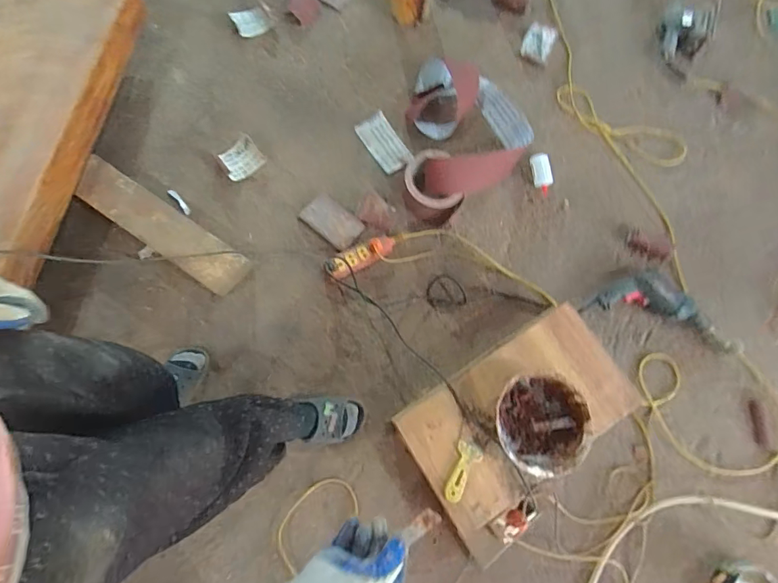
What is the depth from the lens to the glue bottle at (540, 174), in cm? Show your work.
Opposite edges: (538, 153), (545, 196)
Actual size across the line of sight ≈ 13.1 cm
Size in pixels = sqrt((545 - 538)^2 + (196 - 153)^2) = 44 px
Focal length ≈ 440 px
Depth = focal length * actual size / size in pixels = 440 * 13.1 / 44 = 131.0 cm
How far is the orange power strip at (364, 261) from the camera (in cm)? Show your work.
Opposite edges: (326, 274), (396, 241)
Actual size across the line of sight ≈ 21.9 cm
Size in pixels = sqrt((396 - 326)^2 + (274 - 241)^2) = 77 px
Depth = focal length * actual size / size in pixels = 440 * 21.9 / 77 = 125.1 cm
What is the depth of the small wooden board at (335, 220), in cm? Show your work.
Opposite edges: (308, 203), (355, 243)
Actual size across the line of sight ≈ 18.0 cm
Size in pixels = sqrt((355 - 308)^2 + (243 - 203)^2) = 62 px
Depth = focal length * actual size / size in pixels = 440 * 18.0 / 62 = 127.7 cm
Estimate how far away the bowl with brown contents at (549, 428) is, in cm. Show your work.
Opposite edges: (543, 375), (543, 479)
Actual size across the line of sight ≈ 23.1 cm
Size in pixels = 479 - 375 = 104 px
Depth = focal length * actual size / size in pixels = 440 * 23.1 / 104 = 97.7 cm
